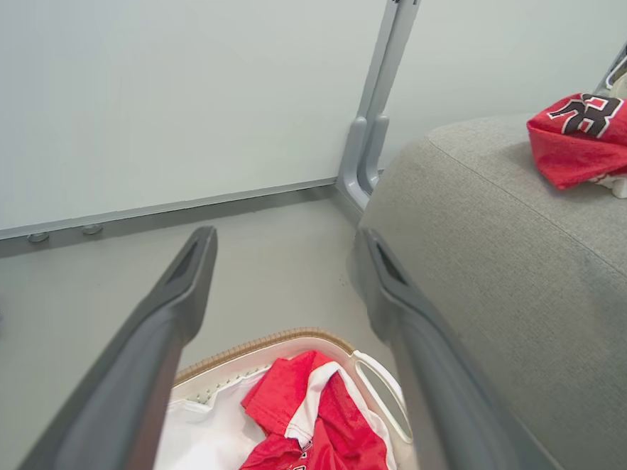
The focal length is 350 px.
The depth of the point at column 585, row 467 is forty centimetres.
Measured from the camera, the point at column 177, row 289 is eight centimetres away.
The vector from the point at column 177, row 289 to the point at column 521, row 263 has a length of forty-five centimetres.
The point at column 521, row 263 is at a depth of forty-three centimetres.
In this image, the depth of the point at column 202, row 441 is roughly forty-two centimetres.
